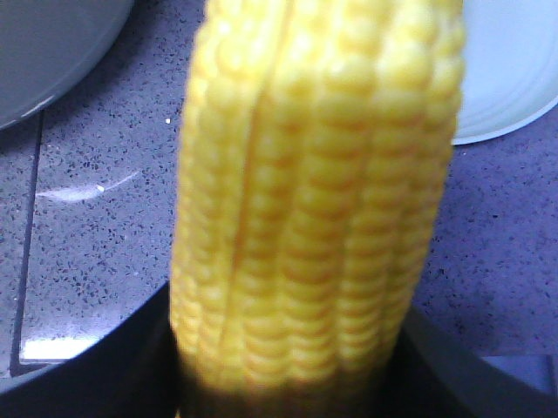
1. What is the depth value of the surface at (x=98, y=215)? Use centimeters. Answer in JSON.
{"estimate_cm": 24.3}
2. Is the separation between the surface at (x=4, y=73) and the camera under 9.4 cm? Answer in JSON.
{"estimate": false}
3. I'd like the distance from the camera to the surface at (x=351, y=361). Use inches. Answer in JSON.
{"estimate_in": 3.1}
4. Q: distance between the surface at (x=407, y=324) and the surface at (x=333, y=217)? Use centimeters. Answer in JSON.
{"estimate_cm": 3.4}
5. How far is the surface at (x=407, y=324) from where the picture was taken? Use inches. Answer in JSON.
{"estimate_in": 3.4}
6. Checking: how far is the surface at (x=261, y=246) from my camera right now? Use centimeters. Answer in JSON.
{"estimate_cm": 7.0}
